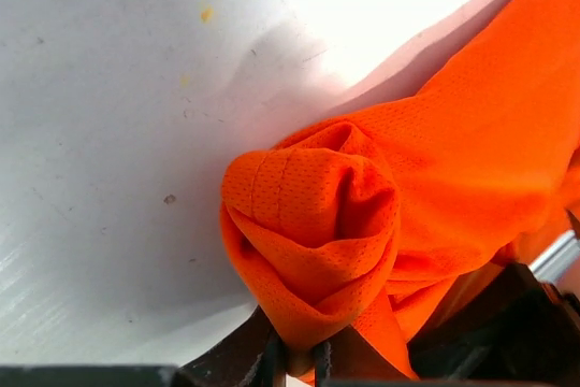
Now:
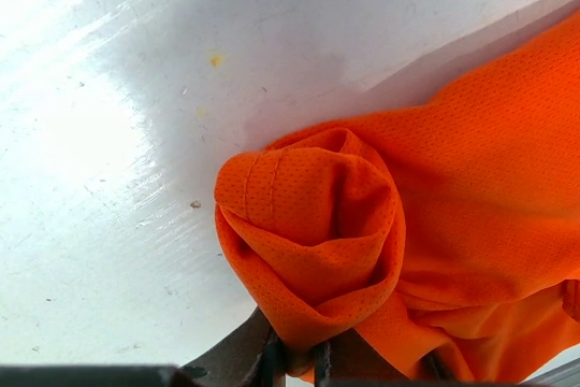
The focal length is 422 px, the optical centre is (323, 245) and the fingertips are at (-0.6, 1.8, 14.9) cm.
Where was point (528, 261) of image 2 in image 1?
[489, 226]
